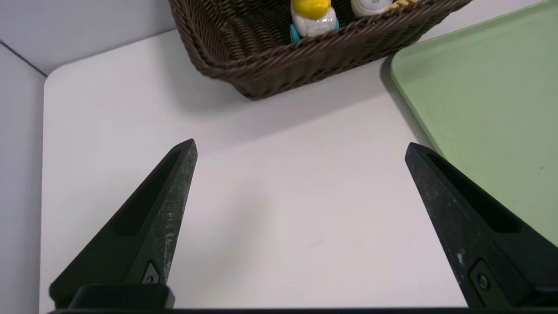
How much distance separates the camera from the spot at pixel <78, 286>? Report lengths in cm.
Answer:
6.0 centimetres.
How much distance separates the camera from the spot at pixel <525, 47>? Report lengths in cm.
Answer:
33.3 centimetres.
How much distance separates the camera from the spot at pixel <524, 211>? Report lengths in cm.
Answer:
26.2 centimetres.
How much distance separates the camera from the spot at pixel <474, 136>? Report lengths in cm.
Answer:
29.6 centimetres.
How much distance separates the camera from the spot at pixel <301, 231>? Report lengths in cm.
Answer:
27.8 centimetres.
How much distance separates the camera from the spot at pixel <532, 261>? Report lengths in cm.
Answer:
6.6 centimetres.
